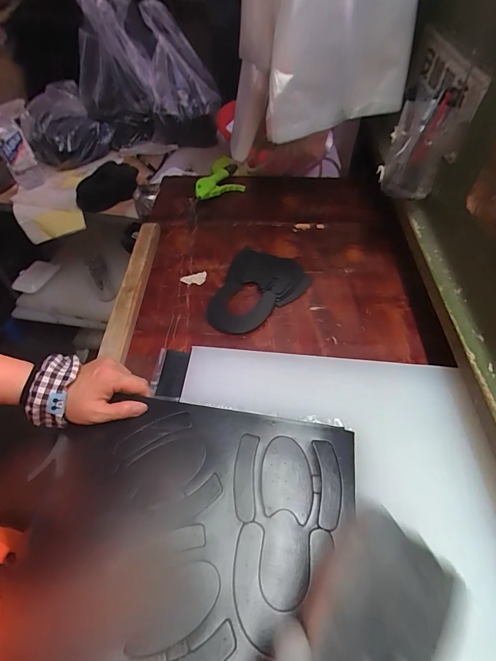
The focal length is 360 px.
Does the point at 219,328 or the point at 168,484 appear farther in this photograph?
the point at 219,328

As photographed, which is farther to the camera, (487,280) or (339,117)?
(339,117)

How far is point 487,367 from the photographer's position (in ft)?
1.304

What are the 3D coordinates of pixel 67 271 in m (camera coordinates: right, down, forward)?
(-0.677, -0.222, 1.340)

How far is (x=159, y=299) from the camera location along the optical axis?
1.950ft

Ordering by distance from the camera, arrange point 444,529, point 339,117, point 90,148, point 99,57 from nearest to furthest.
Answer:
1. point 444,529
2. point 339,117
3. point 99,57
4. point 90,148

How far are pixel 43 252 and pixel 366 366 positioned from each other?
1.457 m

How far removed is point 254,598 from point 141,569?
107mm

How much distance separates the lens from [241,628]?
30.6 cm

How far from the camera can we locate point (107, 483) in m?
0.376

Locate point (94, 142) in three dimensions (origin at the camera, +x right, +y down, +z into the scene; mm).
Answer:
(-515, -630, 1190)

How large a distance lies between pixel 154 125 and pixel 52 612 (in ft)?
4.375

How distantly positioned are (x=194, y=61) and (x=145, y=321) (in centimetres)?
99.8

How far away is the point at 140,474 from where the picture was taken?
38.2 centimetres

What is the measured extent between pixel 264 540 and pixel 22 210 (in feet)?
3.886

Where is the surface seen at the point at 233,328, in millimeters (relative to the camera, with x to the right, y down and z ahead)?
(-22, -4, 545)

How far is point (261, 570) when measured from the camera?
1.088ft

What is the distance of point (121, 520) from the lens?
353 mm

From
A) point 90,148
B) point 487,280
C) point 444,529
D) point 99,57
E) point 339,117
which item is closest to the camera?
point 444,529

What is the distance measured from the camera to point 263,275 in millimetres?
610

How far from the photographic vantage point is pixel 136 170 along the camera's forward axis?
1144mm

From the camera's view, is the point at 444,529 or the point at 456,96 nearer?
the point at 444,529

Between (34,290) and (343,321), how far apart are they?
130.6 centimetres
